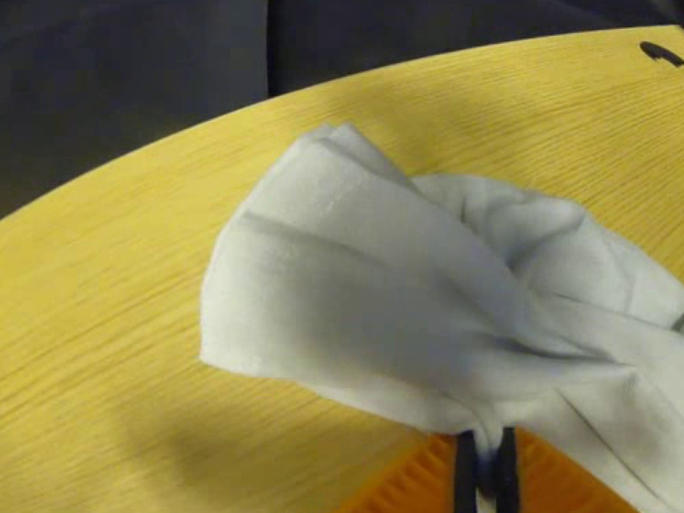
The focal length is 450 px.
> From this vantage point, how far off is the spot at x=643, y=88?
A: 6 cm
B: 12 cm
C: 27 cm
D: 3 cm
C: 27 cm
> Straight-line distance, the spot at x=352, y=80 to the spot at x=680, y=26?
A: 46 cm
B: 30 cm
A: 46 cm
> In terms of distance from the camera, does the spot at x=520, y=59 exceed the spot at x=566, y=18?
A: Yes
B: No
B: No
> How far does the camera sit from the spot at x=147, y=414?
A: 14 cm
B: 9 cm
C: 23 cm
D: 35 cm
A: 14 cm
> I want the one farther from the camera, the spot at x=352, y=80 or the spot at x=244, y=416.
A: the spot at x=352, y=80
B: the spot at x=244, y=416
A: the spot at x=352, y=80
